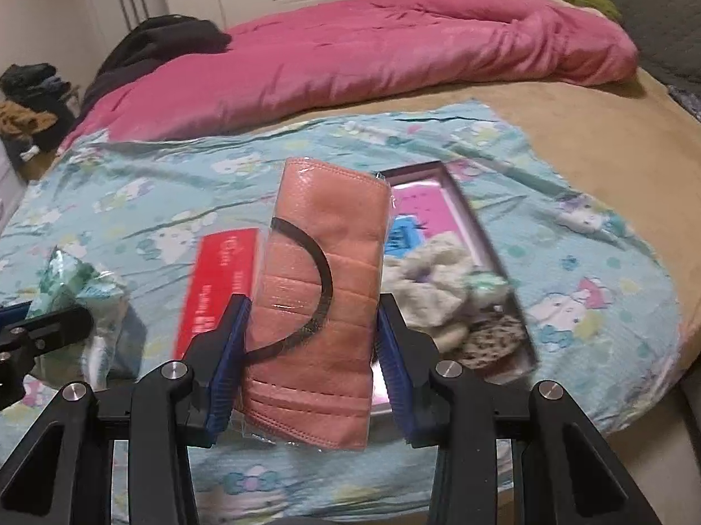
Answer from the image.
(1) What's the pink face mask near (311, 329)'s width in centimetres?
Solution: 4 cm
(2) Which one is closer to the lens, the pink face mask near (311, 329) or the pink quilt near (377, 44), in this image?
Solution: the pink face mask
